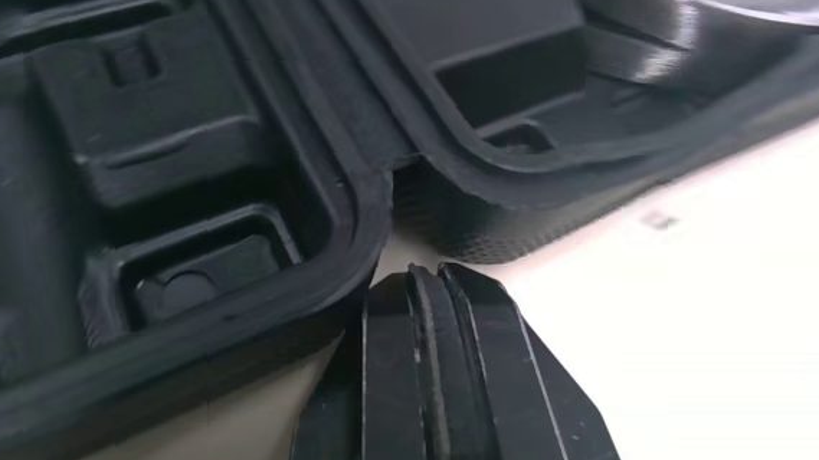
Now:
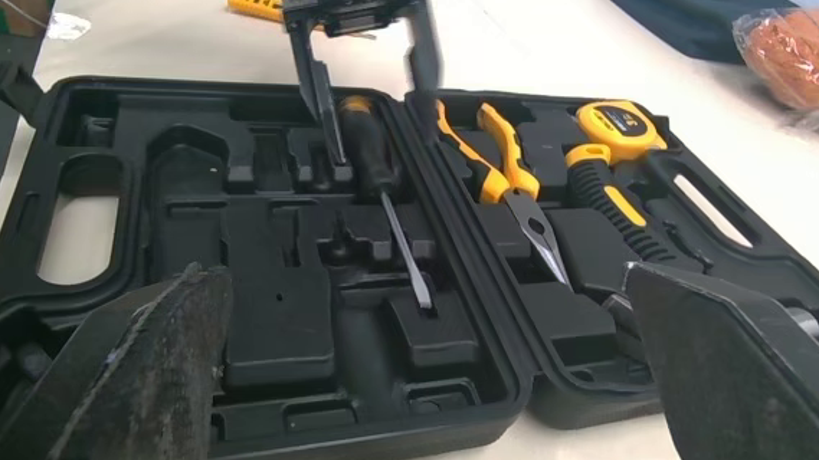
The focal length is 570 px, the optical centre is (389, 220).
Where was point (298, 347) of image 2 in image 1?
out of view
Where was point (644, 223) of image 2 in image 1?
out of view
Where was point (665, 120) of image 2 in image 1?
out of view
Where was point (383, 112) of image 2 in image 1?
out of view
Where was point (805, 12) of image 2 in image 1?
out of view
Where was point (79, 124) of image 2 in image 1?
out of view
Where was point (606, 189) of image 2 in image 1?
out of view
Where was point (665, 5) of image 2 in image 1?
out of view
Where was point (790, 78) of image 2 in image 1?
out of view
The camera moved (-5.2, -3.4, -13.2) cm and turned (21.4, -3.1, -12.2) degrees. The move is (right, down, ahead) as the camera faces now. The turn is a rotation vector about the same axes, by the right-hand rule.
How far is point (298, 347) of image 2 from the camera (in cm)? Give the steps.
Match in image 1: out of view, so can't triangulate
Depth by eye: about 21.5 cm
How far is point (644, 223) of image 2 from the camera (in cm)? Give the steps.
Match in image 1: out of view, so can't triangulate
Depth by eye: about 31.6 cm
